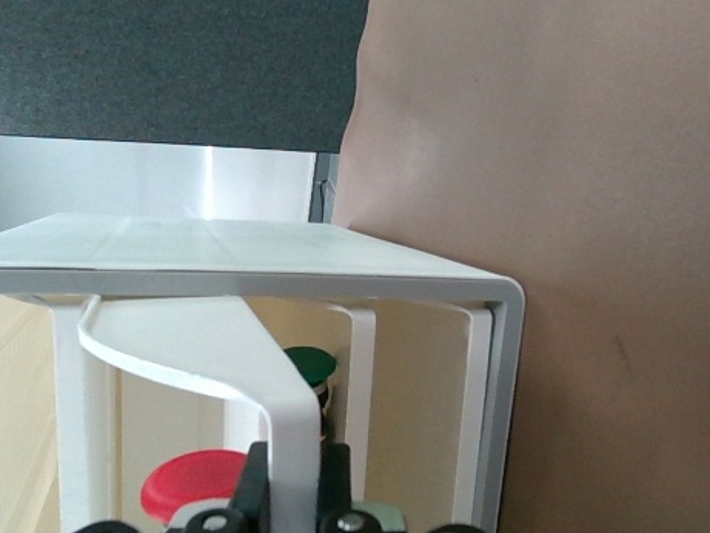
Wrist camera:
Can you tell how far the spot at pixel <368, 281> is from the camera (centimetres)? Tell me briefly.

I'd say 27.9cm.

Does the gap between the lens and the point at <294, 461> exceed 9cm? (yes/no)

yes

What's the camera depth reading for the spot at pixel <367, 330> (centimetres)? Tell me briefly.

The camera is 29.8cm from the spot at pixel <367, 330>.

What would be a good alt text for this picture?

A black gripper closes around a curved white divider in a white, grey-edged rack beside a brown surface.

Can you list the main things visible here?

White rack with dividers, red and green round-topped items, black gripper, brown surface, dark panel

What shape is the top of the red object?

Rounded, like a shallow dome

